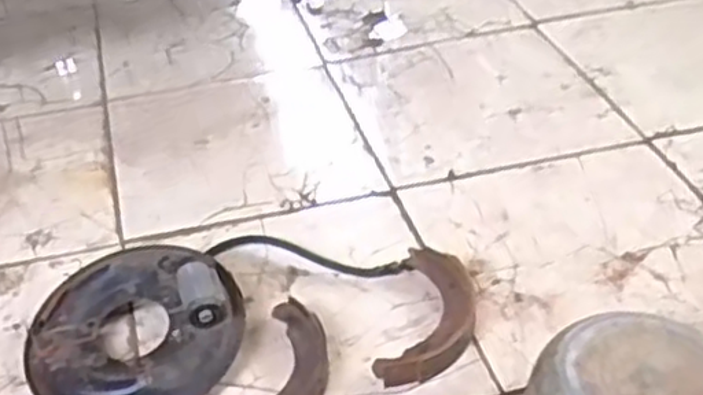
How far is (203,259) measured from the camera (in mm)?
1104

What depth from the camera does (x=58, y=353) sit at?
103.3 cm

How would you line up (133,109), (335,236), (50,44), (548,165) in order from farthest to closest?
(50,44), (133,109), (548,165), (335,236)

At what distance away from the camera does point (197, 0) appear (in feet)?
5.896

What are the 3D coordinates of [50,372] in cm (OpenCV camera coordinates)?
(-35.9, 20.8, 102.1)

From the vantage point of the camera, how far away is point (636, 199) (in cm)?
127.7

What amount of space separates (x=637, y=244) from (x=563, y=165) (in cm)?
20.7

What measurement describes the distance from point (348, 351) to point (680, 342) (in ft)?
1.213

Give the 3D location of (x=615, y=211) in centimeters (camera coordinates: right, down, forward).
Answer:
(35.9, 2.1, 125.6)

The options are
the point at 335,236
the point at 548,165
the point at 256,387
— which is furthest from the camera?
the point at 548,165

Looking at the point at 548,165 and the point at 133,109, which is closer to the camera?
the point at 548,165

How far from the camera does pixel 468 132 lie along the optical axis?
142.9cm

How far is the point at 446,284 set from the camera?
1.120m

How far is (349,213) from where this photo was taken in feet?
4.220

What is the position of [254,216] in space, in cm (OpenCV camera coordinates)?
(-14.0, 2.7, 127.4)

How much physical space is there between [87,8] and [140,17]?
125 mm

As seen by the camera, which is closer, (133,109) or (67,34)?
(133,109)

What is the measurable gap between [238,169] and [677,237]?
0.623m

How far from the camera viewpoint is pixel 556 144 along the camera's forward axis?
1.418 m

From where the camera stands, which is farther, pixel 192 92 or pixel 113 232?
pixel 192 92

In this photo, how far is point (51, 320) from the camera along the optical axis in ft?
3.497

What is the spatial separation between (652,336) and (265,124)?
748mm

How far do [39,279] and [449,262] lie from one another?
554 mm
